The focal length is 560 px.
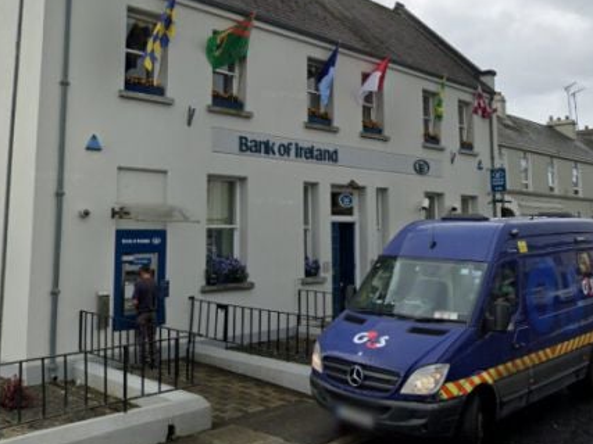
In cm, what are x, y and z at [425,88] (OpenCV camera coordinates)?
(389, -412, 1736)

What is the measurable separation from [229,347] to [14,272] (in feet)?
14.1

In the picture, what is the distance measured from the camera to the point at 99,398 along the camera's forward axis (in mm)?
7489

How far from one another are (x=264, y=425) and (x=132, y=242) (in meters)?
4.46

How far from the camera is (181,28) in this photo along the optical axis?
433 inches

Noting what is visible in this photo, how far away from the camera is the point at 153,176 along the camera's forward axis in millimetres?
10400

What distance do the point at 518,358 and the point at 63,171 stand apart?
23.9ft

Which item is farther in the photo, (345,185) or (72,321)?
(345,185)

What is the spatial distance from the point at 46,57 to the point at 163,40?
2.09m

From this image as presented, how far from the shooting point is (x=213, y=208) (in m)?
11.7

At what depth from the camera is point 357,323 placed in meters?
6.93

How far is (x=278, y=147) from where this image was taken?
12.6 meters

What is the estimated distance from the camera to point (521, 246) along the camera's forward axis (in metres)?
7.67

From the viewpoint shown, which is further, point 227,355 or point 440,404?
point 227,355

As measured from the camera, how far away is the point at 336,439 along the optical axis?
6.71 m

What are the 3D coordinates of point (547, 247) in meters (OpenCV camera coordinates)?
(3.52, 0.36, 8.24)

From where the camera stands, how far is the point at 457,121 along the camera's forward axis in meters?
18.6

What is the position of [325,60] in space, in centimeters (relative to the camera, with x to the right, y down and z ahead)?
(70, -409, 1406)

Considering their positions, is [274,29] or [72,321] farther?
[274,29]

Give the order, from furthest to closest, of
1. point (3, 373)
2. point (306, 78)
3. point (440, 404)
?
point (306, 78) > point (3, 373) > point (440, 404)

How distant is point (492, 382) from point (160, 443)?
383 centimetres

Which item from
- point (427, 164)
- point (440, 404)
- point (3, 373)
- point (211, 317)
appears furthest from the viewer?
point (427, 164)

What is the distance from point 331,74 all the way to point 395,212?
14.5 ft
